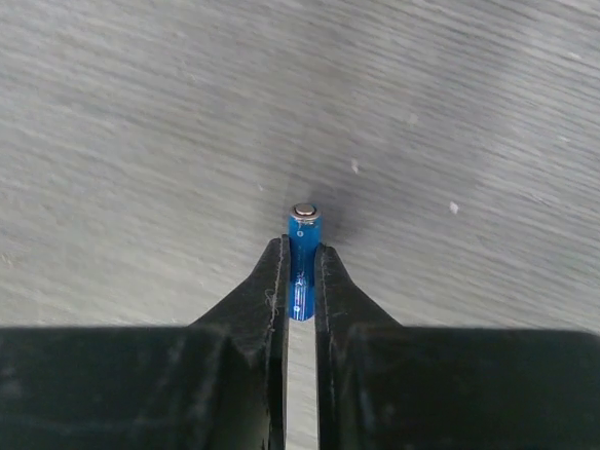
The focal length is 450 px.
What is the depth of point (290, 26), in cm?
12.7
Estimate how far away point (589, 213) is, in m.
0.14
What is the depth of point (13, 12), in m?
0.14
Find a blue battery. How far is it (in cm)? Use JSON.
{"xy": [305, 218], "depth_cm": 13.6}
